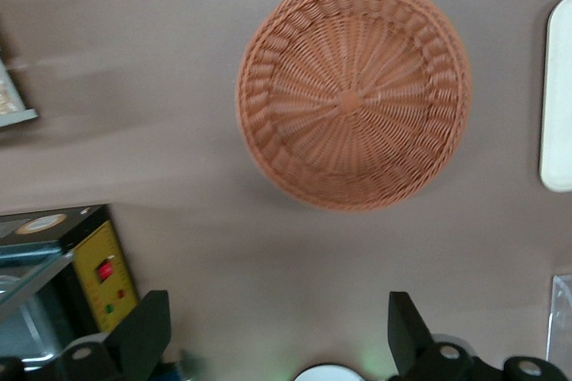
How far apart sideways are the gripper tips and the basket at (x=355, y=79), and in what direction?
Just about 76 millimetres right.

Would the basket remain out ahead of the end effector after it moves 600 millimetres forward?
No.

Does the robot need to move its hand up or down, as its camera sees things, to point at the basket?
Go up.

